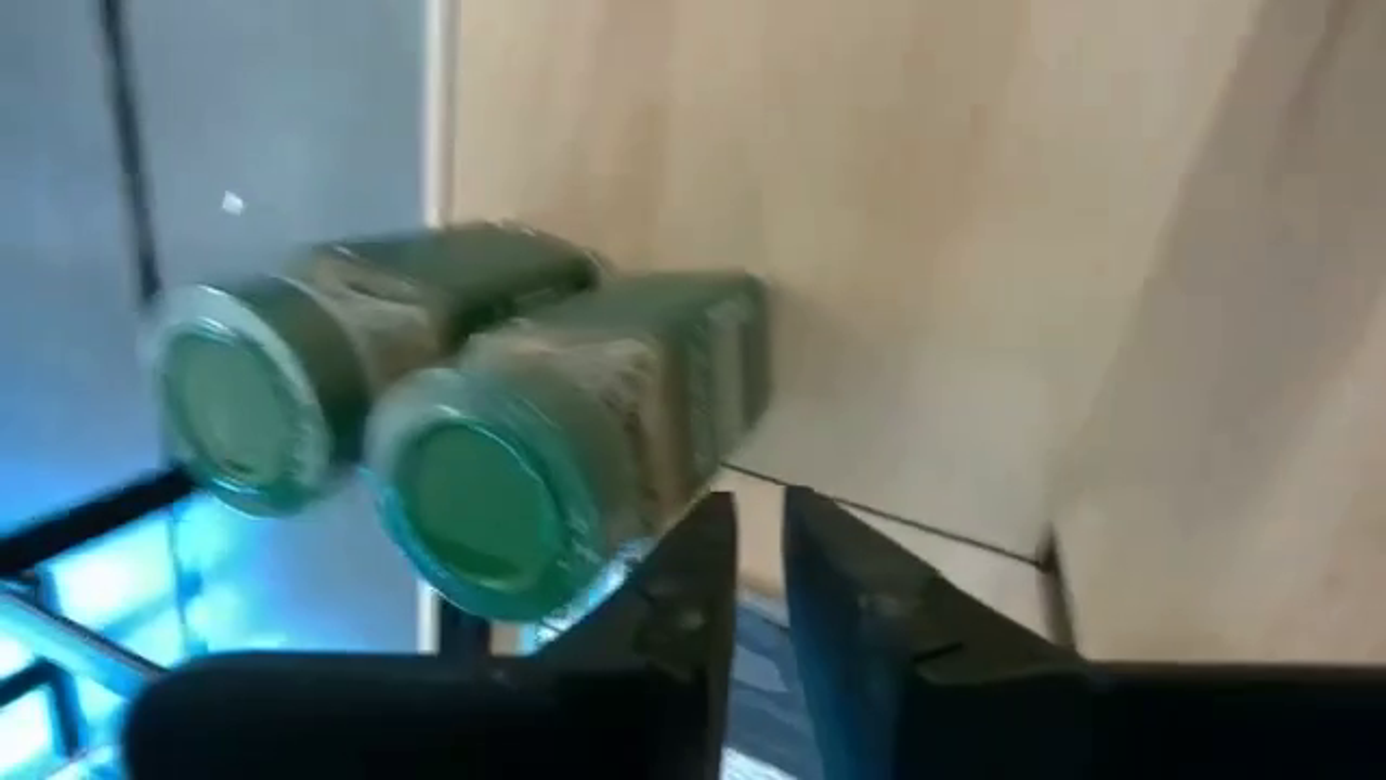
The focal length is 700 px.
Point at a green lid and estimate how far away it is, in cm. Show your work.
Pixel: (499, 456)
Endpoints: (493, 367), (512, 617)
Size in the image = sqrt((512 - 493)^2 + (617 - 367)^2) = 251 px
True size: about 4.0 cm
Distance from the camera = focal length * true size / size in the image = 700 * 4.0 / 251 = 11.2 cm
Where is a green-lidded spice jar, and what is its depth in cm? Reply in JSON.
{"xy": [282, 349], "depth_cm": 11.6}
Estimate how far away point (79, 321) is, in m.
1.704
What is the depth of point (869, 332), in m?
0.184
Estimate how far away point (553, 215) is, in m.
0.206
